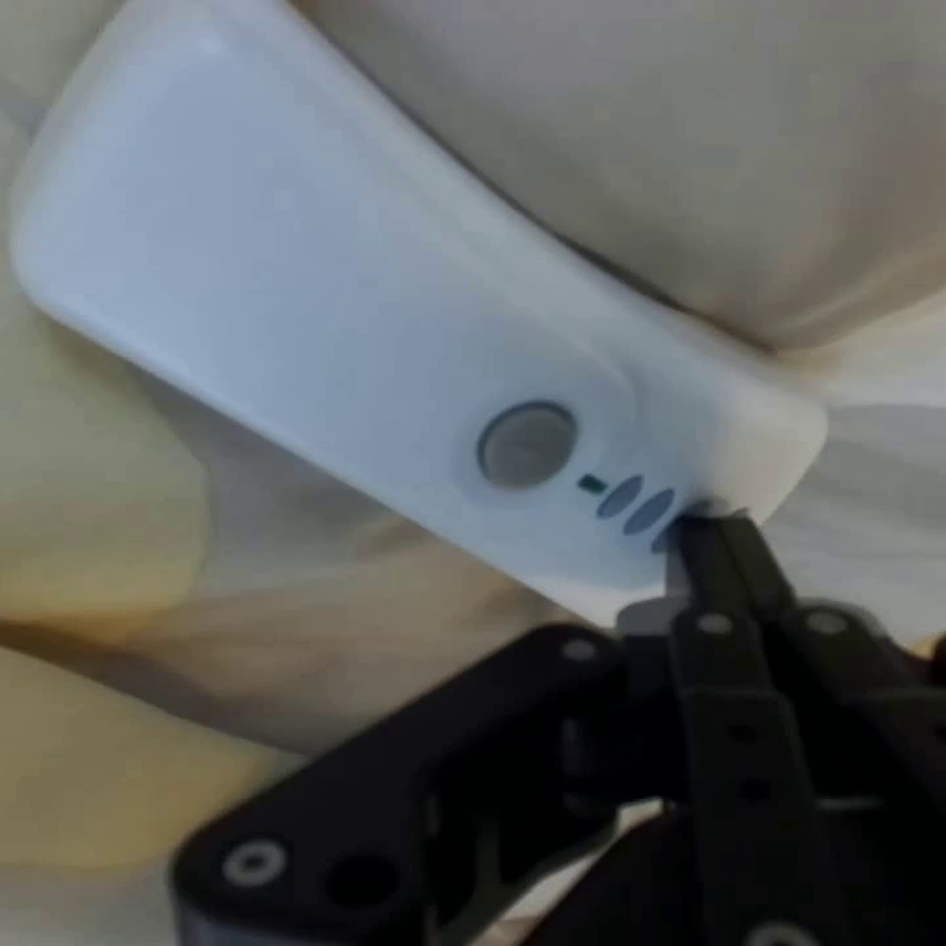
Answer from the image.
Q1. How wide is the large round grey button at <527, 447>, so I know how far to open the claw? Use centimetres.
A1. Maybe 1.5 centimetres.

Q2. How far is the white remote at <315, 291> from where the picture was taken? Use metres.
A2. The white remote at <315, 291> sits about 0.113 metres away.

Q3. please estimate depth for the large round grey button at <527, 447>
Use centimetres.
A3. I'd say 13.3 centimetres.

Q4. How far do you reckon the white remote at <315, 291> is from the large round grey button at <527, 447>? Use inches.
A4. They're about 1.4 inches apart.

